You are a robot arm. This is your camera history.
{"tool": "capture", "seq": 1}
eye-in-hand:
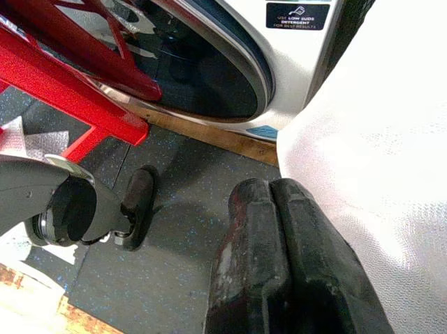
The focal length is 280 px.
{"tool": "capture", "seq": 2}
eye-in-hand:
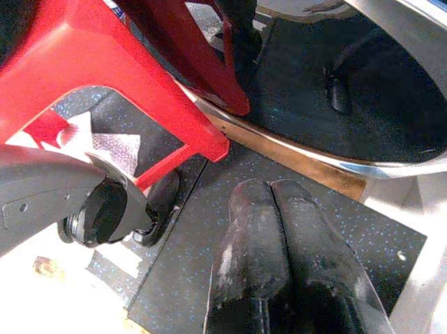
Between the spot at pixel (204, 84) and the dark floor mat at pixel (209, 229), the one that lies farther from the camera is the dark floor mat at pixel (209, 229).
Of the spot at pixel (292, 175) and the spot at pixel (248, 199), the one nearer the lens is the spot at pixel (248, 199).
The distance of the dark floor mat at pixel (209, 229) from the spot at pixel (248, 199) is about 0.585 meters.
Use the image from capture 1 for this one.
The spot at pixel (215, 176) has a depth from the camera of 0.651 meters.
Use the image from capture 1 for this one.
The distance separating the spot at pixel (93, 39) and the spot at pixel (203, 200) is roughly 0.383 meters.
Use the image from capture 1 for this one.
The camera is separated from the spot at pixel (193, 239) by 0.633 meters.
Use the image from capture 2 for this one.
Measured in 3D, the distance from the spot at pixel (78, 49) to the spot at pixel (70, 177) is 0.118 meters.
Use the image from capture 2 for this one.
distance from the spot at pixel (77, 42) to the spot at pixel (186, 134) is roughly 0.241 meters
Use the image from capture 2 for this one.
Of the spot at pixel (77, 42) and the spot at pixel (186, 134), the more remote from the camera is the spot at pixel (186, 134).
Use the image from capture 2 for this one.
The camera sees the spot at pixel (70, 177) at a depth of 0.266 meters.
